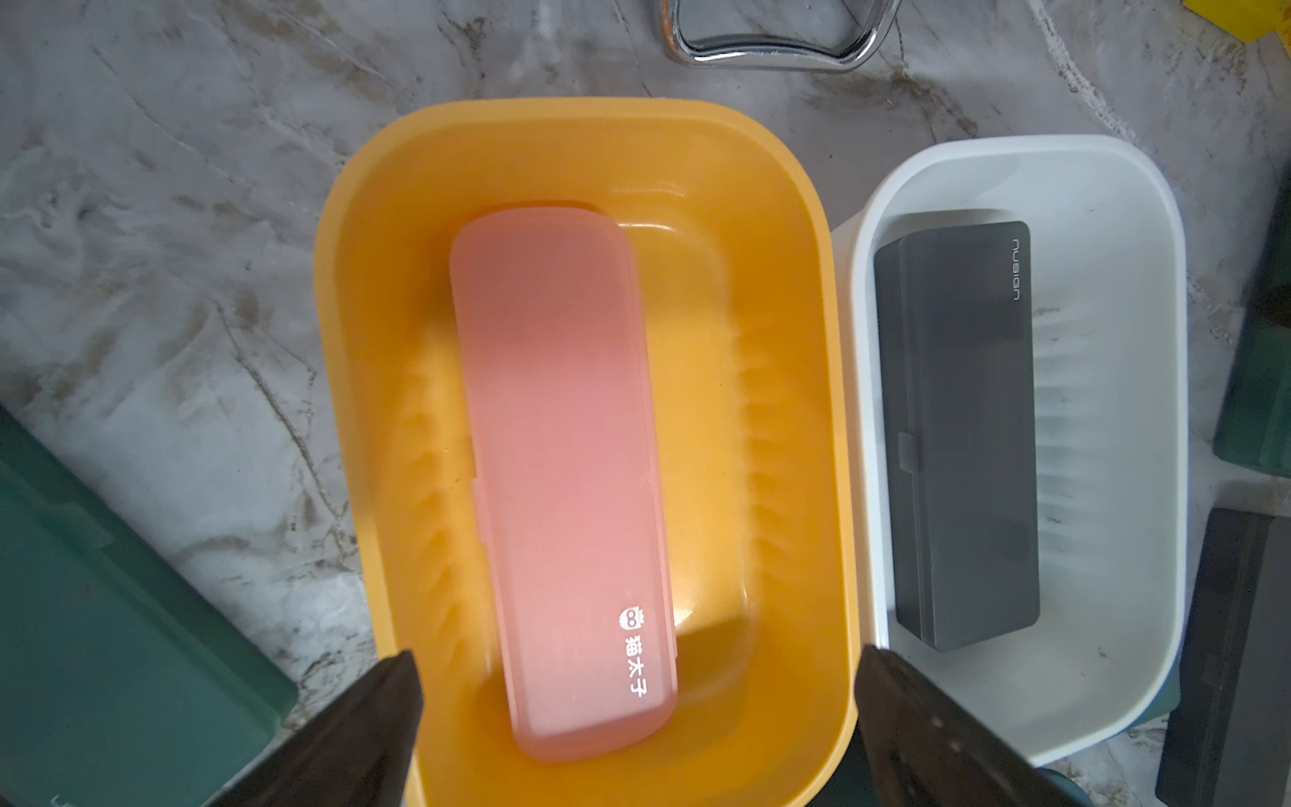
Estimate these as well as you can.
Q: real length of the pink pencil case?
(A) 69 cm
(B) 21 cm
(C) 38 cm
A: B
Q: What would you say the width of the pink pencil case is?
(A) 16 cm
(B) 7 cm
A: B
